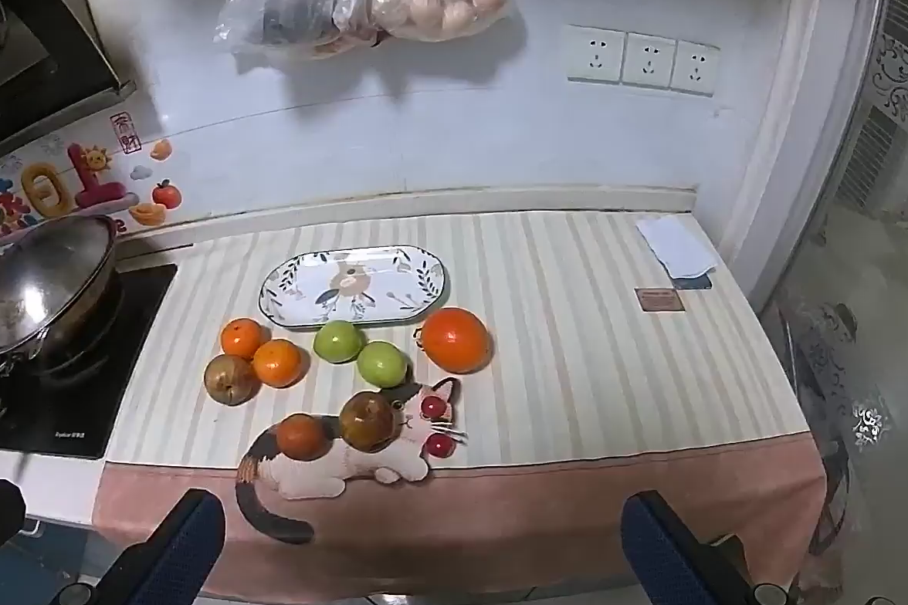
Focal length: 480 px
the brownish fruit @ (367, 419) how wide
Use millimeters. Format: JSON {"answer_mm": 64}
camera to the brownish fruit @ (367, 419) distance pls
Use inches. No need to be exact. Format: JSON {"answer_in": 20}
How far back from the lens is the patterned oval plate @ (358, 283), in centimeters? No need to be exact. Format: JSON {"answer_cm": 71}
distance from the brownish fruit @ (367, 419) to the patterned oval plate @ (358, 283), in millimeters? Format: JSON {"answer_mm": 266}
